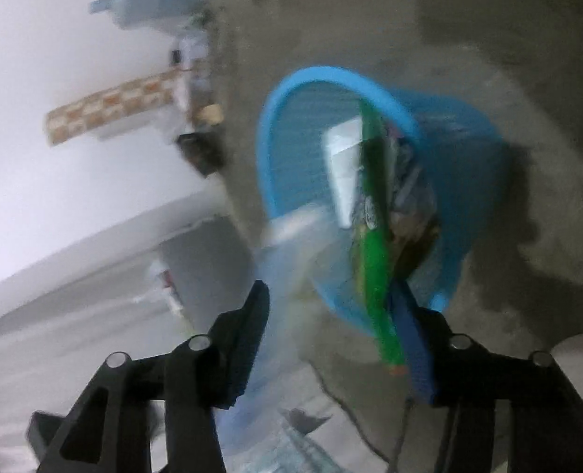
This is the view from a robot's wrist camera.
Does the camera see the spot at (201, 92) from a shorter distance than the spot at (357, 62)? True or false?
False.
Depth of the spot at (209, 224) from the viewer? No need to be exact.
1381mm.
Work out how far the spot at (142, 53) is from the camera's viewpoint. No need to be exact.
1018mm.
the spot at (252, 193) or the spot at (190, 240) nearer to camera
The spot at (252, 193).
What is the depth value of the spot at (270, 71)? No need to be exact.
643mm.
